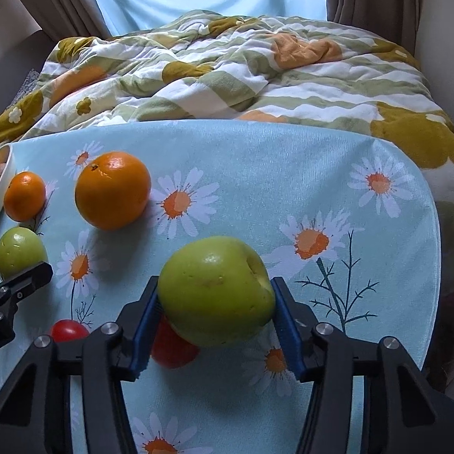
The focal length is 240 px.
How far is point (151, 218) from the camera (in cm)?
17.4
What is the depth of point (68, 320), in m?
0.13
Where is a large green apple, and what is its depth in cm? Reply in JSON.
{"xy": [215, 289], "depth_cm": 8.6}
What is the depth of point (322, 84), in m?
0.47
